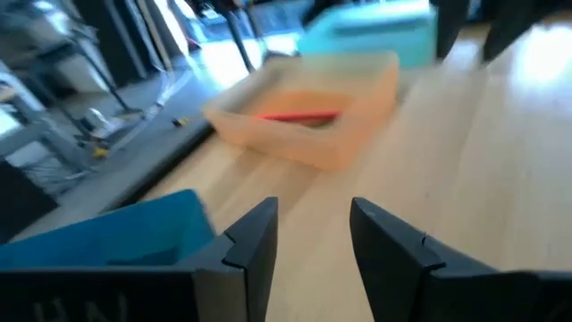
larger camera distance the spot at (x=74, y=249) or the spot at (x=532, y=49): the spot at (x=532, y=49)
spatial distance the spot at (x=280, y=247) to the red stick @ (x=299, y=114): 240mm
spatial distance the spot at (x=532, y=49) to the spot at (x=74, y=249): 656mm
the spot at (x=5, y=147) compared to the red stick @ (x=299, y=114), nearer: the red stick @ (x=299, y=114)
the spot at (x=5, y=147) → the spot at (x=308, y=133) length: 3146mm
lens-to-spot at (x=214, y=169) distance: 437mm
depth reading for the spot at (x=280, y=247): 291mm
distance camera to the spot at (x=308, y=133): 322mm
